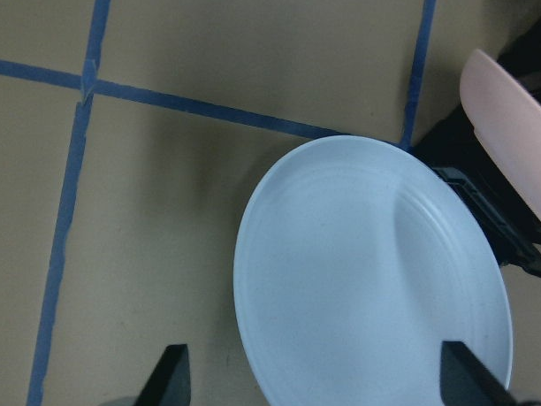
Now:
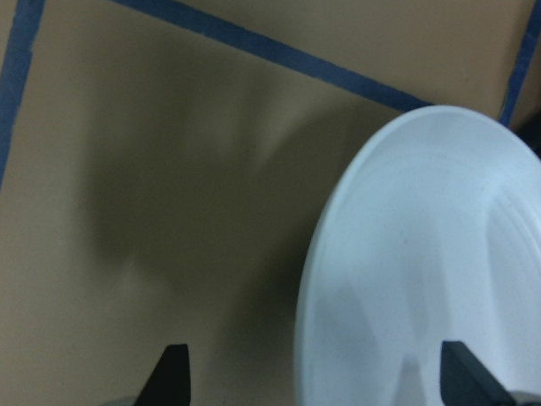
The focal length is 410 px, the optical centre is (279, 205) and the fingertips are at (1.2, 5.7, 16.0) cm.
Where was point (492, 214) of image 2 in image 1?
[398, 204]
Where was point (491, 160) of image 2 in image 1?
[388, 167]
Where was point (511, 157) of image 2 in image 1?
[402, 163]
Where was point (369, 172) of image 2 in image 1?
[287, 179]
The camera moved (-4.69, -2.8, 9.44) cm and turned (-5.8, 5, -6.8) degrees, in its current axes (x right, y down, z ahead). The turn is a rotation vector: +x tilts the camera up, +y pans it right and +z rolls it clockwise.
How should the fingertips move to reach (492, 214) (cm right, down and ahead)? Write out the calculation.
In image 1: (398, 204)
Lens distortion: small
With the camera's turn undone = (398, 204) rotated by (5.8, -5, 6.8) degrees = (362, 175)
Shift in x = 362 - 492 = -130 px
Pixels from centre = 362 - 279 = 83 px
Depth = (focal length * move right - pixels from centre * move ahead) / shift = (410 * (-4.69) - 83 * 9.44) / (-130) = (-1922.9 - 783.52) / (-130) = -2706.42 / (-130) = 20.8 cm
Right of the camera = (x - centre x) * depth / focal length = (492 - 279) * 20.8 / 410 = 10.8 cm
Down from the camera = (y - centre y) * depth / focal length = (214 - 205) * 20.8 / 410 = 0.5 cm
Offset = (right, down, depth) - fingertips = (10.8, 0.5, 20.8) - (1.2, 5.7, 16.0) = (9.6, -5.2, 4.8) cm
Would the fingertips close on that exact spot? no
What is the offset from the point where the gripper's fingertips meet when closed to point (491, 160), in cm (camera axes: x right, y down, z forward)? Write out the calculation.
In image 1: (388, 167)
Lens distortion: small
With the camera's turn undone = (388, 167) rotated by (5.8, -5, 6.8) degrees = (358, 137)
Shift in x = 358 - 491 = -133 px
Pixels from centre = 358 - 279 = 79 px
Depth = (focal length * move right - pixels from centre * move ahead) / shift = (410 * (-4.69) - 79 * 9.44) / (-133) = (-1922.9 - 745.76) / (-133) = -2668.66 / (-133) = 20.1 cm
Right of the camera = (x - centre x) * depth / focal length = (491 - 279) * 20.1 / 410 = 10.4 cm
Down from the camera = (y - centre y) * depth / focal length = (160 - 205) * 20.1 / 410 = -2.2 cm
Offset = (right, down, depth) - fingertips = (10.4, -2.2, 20.1) - (1.2, 5.7, 16.0) = (9.2, -7.9, 4.1) cm
Would the fingertips close on that exact spot? no
